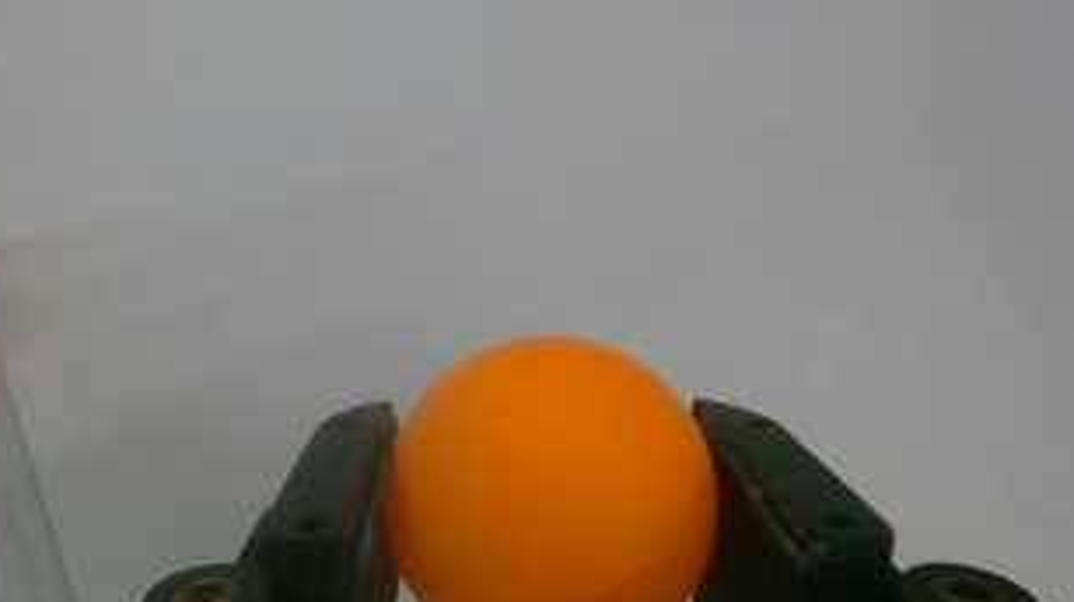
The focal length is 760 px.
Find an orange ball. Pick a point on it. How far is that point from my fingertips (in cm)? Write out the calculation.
Where the fingertips would meet: at (533, 467), depth ≈ 11.4 cm
Orange ball: at (554, 477), depth ≈ 7.5 cm
Ahead = object depth − fingertip depth = 7.5 − 11.4 = -3.9 cm
Right of the fingertips ≈ -0.1 cm
Down from the fingertips ≈ -0.1 cm
Straight-line distance = √(ahead² + right² + down²) = √((-3.9)² + (-0.1)² + (-0.1)²) = 3.9 cm
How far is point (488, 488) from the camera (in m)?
0.078
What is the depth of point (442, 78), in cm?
26.0
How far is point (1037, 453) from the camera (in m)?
0.230
